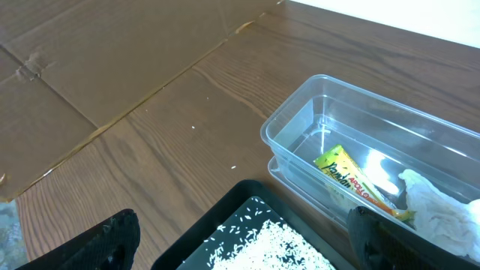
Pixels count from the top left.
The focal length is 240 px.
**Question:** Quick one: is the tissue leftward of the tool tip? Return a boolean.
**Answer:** false

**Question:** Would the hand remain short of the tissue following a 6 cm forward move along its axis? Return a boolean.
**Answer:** true

